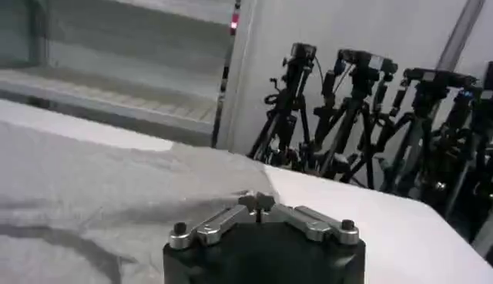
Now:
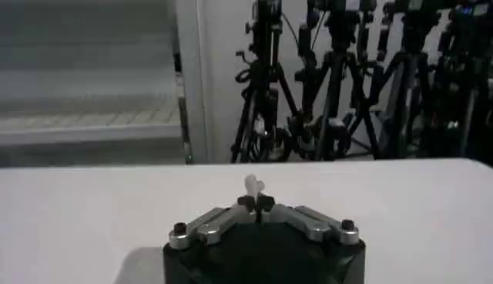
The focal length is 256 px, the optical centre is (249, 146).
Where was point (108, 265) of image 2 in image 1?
[163, 192]
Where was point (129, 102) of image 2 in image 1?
[172, 96]
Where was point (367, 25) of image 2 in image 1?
[386, 84]
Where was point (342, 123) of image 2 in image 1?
[346, 160]
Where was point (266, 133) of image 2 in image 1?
[278, 150]
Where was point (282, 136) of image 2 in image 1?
[291, 157]
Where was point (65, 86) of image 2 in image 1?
[123, 71]
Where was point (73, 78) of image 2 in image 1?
[132, 65]
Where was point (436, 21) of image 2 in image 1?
[444, 94]
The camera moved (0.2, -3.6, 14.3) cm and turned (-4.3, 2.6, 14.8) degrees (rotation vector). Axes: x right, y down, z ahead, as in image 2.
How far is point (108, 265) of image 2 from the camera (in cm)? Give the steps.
Same point in image 1: (163, 192)
Lens distortion: small
Without the rotation = (163, 192) rotated by (4.3, -2.6, -14.8) degrees = (164, 195)
Disparity in y = 195 - 265 = -70 px
Pixels from centre = 195 - 146 = 49 px
Depth = (focal length * move down - pixels from centre * move ahead) / disparity = (256 * (-3.6) - 49 * 14.3) / (-70) = (-921.6 - 700.7) / (-70) = -1622.3 / (-70) = 23.2 cm
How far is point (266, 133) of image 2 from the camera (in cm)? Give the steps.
Same point in image 1: (278, 150)
Lens distortion: small
Without the rotation = (278, 150) rotated by (4.3, -2.6, -14.8) degrees = (264, 125)
Disparity in y = 125 - 133 = -8 px, too small to triangulate
Depth ~ 81.4 cm
